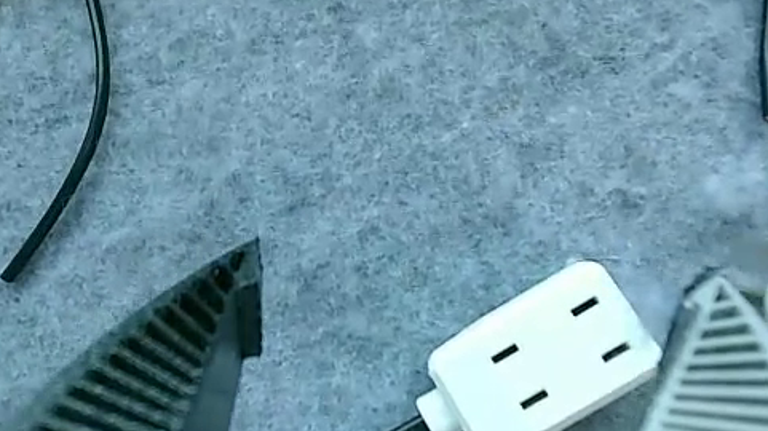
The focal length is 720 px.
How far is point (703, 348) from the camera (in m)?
0.09
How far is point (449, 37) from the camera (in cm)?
20.8
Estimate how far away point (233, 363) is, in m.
0.11
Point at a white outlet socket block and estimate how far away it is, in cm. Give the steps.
Location: (545, 359)
Edge pixels: (430, 429), (633, 308)
Size in pixels = √((633 - 430)² + (429 - 308)²) = 236 px
Physical size ≈ 5.6 cm
Distance from the camera = focal length × physical size / size in pixels = 720 × 5.6 / 236 = 17.1 cm
